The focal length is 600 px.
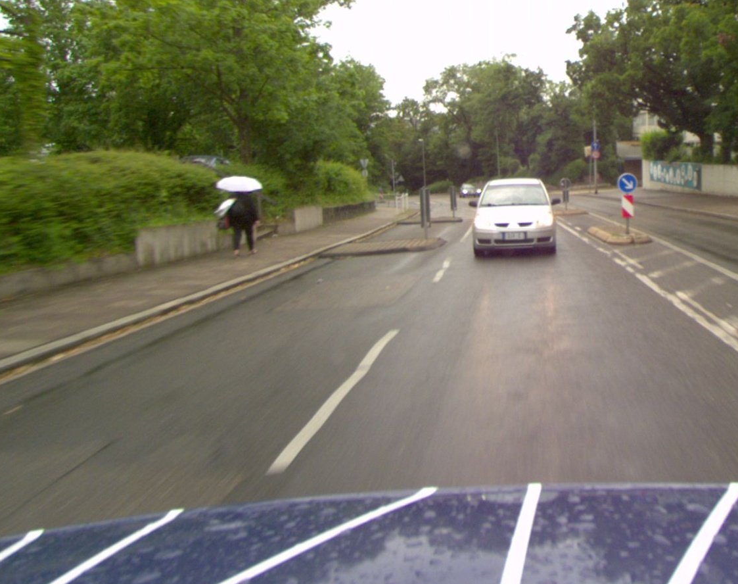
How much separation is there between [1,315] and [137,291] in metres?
1.84

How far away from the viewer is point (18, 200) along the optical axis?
10125mm

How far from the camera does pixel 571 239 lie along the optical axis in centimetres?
1438

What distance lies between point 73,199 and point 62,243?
1262 millimetres

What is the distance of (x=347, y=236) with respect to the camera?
19.6 m

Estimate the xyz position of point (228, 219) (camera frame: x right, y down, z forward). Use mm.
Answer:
(-2724, -1598, 13794)

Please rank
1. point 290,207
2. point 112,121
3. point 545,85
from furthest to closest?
point 545,85
point 112,121
point 290,207

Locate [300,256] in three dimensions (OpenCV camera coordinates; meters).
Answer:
(-1.35, -0.85, 14.68)

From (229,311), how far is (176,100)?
30.3 meters

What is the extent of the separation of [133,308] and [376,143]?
6924 cm

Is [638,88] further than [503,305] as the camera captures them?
Yes

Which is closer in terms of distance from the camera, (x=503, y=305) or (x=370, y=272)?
(x=503, y=305)

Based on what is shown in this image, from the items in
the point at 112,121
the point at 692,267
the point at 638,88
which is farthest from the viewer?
the point at 112,121

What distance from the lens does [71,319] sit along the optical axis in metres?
8.98

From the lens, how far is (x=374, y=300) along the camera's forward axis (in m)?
9.03

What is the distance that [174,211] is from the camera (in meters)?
14.2

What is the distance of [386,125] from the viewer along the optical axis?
2978 inches

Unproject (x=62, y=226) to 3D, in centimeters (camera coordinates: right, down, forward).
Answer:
(-453, -114, 1104)

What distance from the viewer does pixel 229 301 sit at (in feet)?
33.9

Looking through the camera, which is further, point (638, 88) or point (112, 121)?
point (112, 121)

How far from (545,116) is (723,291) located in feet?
177

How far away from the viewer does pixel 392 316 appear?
7958 mm

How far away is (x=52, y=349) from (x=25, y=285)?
9.50 ft
